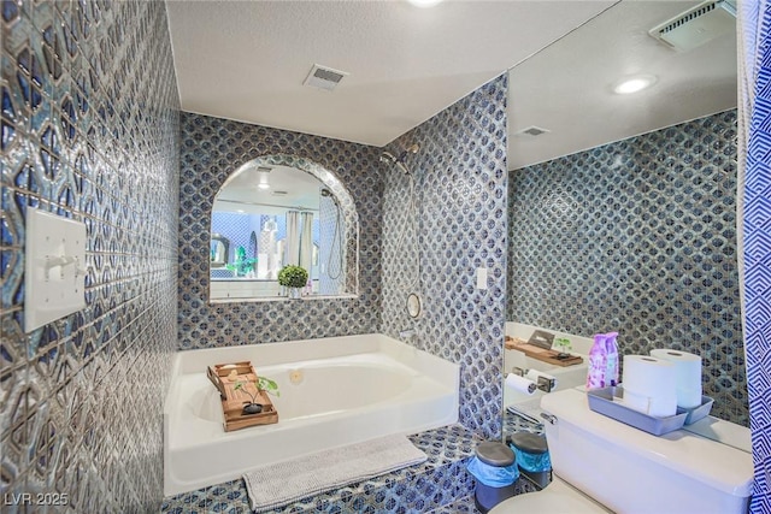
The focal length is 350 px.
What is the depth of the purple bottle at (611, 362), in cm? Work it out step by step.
Edges: (612, 331), (612, 386)
Actual span ≈ 22.6 cm
Apparent span = 386 − 331 = 55 px
Depth = focal length × actual span ÷ apparent span = 350 × 22.6 ÷ 55 = 143.8 cm
